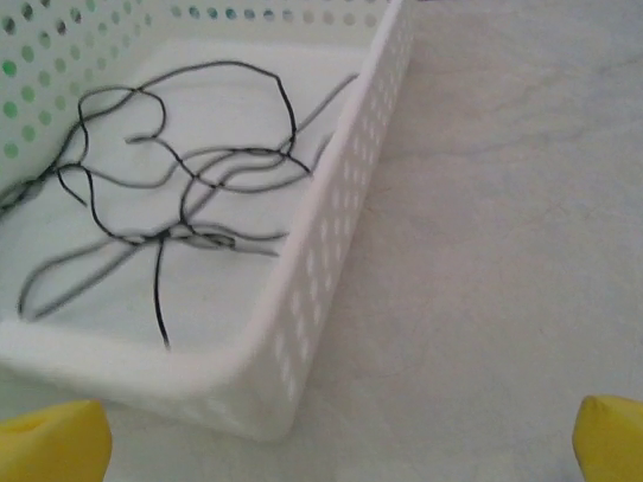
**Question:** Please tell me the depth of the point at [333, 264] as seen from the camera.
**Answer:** 18.6 centimeters.

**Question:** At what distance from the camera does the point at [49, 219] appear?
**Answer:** 24.8 centimeters.

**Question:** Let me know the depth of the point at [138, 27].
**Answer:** 32.2 centimeters.

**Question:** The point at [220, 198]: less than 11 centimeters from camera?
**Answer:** Nope.

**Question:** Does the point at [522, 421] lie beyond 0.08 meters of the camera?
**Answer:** Yep.

